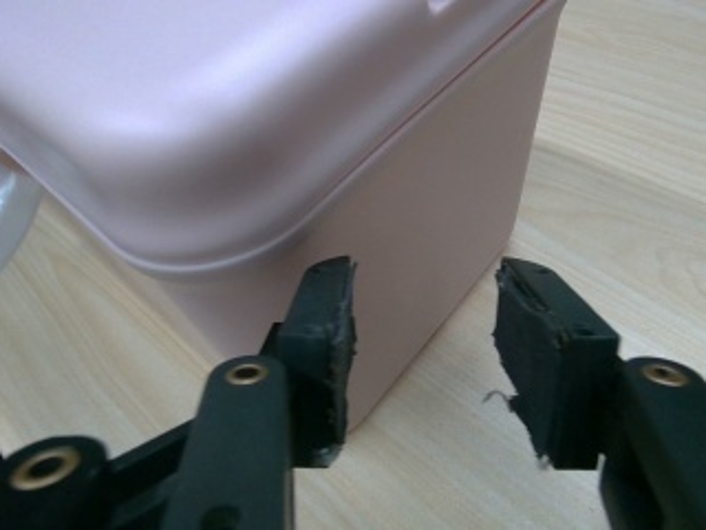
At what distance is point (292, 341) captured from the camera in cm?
7.4

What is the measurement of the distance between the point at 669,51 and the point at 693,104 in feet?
0.200

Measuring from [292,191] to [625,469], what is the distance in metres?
0.066

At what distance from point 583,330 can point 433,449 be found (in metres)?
0.130

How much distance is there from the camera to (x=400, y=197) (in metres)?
0.115

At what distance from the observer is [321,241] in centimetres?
9.5

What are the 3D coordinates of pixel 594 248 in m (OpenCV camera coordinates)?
(0.120, -0.008, 0.230)

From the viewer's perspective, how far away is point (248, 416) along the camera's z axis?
62 mm

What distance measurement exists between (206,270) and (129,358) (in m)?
0.173

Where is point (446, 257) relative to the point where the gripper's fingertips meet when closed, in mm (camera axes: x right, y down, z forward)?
(20, -11, 68)

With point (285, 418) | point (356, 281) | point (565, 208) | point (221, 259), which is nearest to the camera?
point (285, 418)

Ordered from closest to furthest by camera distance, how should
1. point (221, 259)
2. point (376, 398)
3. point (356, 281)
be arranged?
point (221, 259)
point (356, 281)
point (376, 398)

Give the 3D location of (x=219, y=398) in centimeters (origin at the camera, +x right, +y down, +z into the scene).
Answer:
(-1.8, 1.8, 6.5)

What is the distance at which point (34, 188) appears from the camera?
137mm

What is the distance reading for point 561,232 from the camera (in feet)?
0.781

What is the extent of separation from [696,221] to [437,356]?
15.1cm

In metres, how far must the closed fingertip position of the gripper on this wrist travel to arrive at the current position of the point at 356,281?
0.019

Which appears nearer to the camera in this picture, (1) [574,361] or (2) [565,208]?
(1) [574,361]

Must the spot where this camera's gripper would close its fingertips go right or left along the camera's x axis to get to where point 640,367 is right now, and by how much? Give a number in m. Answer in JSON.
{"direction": "right", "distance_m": 0.026}

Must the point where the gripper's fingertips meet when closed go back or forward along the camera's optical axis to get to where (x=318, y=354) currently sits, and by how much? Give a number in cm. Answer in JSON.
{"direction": "back", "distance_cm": 3.8}

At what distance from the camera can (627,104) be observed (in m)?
0.290

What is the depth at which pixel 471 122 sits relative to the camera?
125 mm

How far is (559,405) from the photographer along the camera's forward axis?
0.071 meters

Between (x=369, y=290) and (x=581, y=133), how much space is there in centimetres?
21.3

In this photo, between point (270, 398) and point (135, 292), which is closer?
point (270, 398)

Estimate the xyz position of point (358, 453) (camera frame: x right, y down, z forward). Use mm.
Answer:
(3, 74, 188)

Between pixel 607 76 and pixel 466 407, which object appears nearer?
pixel 466 407
